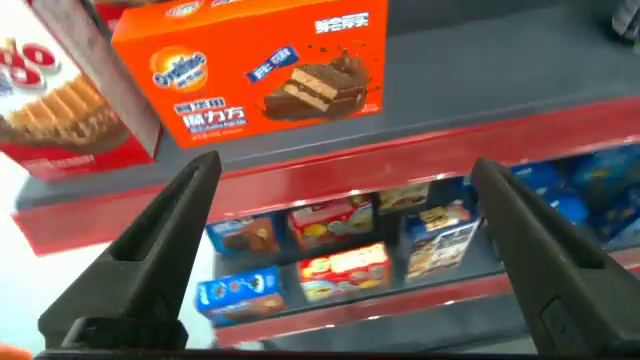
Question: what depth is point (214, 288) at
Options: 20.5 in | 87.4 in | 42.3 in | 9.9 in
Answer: 20.5 in

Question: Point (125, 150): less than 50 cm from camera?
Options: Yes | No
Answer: Yes

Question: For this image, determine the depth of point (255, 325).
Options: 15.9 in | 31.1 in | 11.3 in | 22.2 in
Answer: 22.2 in

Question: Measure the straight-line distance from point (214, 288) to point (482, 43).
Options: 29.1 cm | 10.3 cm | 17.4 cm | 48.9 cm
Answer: 48.9 cm

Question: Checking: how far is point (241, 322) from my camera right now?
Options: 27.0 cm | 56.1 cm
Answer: 56.1 cm

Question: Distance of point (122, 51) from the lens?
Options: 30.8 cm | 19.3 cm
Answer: 19.3 cm

